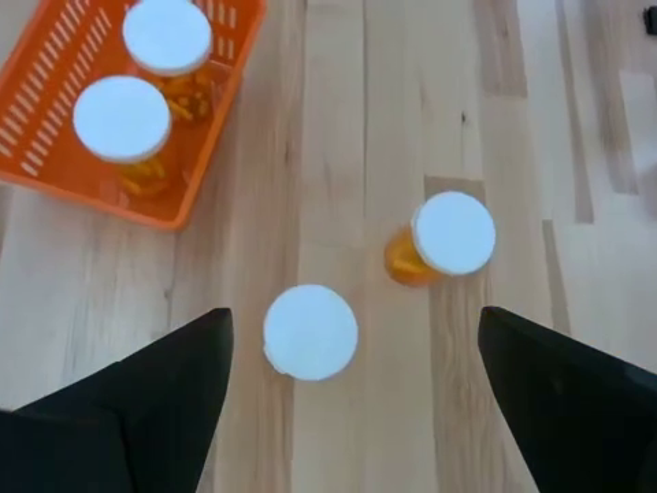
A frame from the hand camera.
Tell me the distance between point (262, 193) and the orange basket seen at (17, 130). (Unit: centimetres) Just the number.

13.9

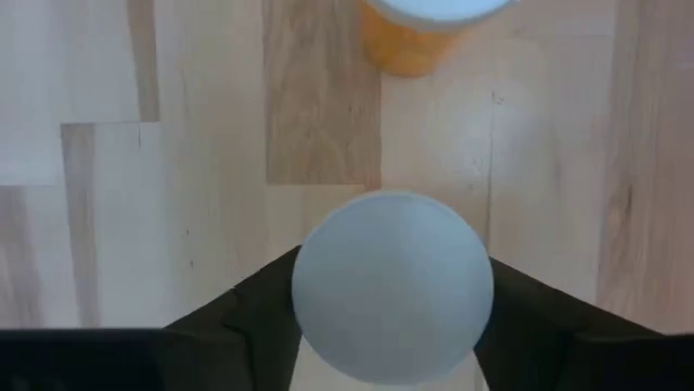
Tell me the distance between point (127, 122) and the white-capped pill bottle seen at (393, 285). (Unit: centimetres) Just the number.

13.0

